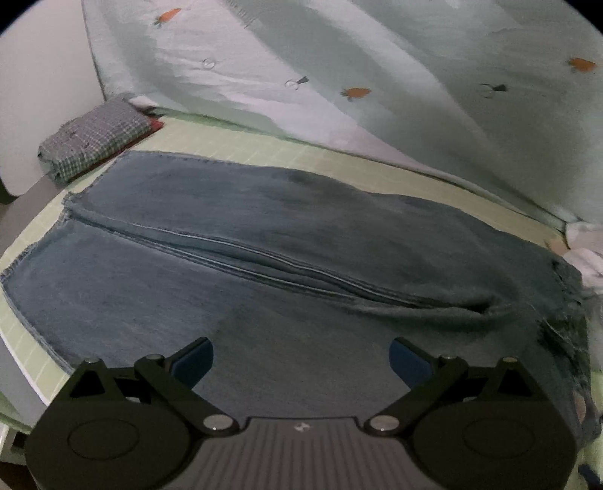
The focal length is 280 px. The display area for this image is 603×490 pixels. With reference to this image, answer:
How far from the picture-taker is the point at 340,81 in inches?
18.48

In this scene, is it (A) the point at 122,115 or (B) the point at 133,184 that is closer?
(B) the point at 133,184

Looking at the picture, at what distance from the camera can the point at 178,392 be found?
7.3cm

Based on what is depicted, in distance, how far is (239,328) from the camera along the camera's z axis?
0.289m

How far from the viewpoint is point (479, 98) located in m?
0.367

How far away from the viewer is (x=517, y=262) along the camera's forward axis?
34.6 cm

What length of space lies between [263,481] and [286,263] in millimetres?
291

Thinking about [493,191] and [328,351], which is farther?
[493,191]

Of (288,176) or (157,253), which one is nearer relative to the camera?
(157,253)

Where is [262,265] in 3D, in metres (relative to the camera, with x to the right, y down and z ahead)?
(-0.043, -0.014, 0.329)

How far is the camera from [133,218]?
37.7 centimetres

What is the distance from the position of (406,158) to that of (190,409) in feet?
1.995

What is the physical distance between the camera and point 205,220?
14.44 inches

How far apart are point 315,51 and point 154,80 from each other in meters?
0.409

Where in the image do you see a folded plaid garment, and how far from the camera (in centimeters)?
[94, 140], 44.9 centimeters

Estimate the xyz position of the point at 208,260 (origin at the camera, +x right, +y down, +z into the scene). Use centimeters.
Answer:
(-11.1, -2.1, 33.3)

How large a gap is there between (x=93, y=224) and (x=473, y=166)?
0.753 meters

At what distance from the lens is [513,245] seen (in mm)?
365
